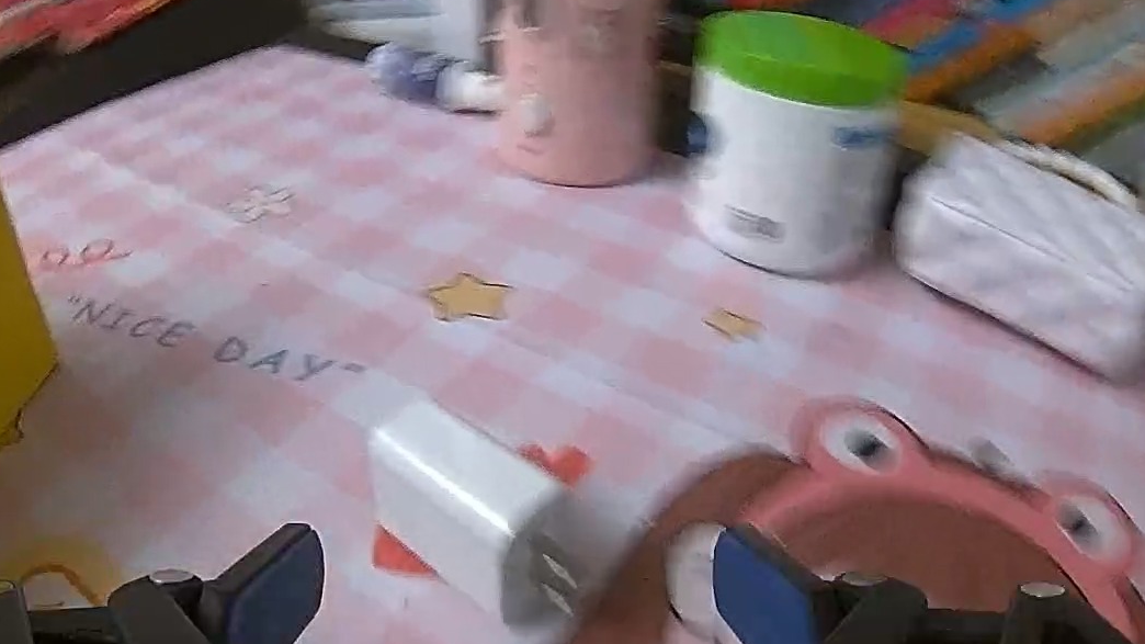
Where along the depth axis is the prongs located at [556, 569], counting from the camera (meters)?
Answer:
Maybe 0.216 meters.
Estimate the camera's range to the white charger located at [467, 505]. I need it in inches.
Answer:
Roughly 7.8 inches from the viewpoint.
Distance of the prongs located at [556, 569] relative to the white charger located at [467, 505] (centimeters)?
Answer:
Best guess: 3.7 centimeters.
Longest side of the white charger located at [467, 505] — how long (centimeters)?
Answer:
It comes to about 7.7 centimeters.
